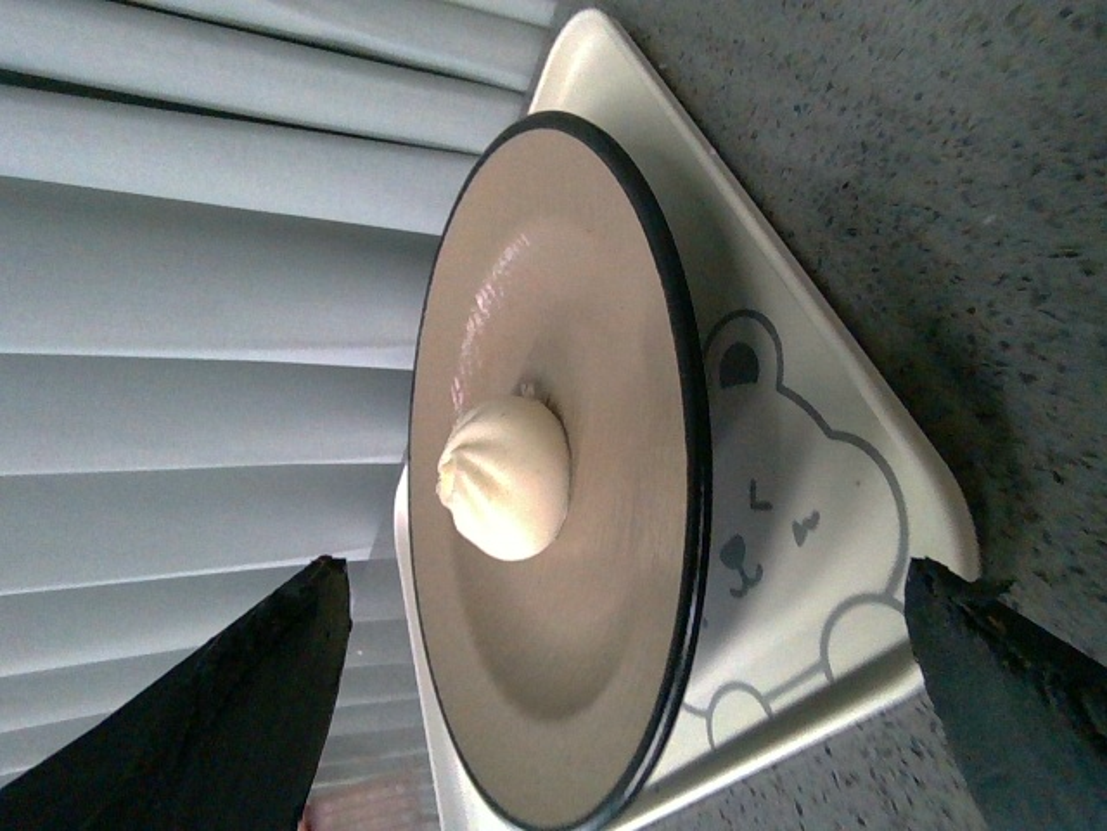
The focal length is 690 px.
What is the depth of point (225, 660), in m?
0.075
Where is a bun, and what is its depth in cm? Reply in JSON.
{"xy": [505, 478], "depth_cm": 21.9}
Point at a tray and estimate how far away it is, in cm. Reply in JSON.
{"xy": [813, 572], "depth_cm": 16.5}
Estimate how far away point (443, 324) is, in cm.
30.3
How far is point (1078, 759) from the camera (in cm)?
7.0
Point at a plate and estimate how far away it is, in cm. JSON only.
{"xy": [588, 572], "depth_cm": 21.9}
